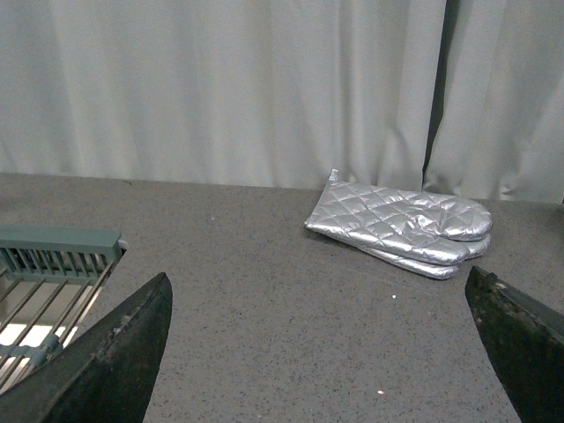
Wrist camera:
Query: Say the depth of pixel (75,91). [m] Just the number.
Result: 0.596
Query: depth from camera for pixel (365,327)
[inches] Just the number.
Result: 15.9
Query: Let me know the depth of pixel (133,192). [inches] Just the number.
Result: 25.1
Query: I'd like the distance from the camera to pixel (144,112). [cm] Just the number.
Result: 60.8
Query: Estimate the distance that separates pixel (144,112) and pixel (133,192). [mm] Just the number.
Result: 144
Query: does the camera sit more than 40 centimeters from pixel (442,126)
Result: Yes
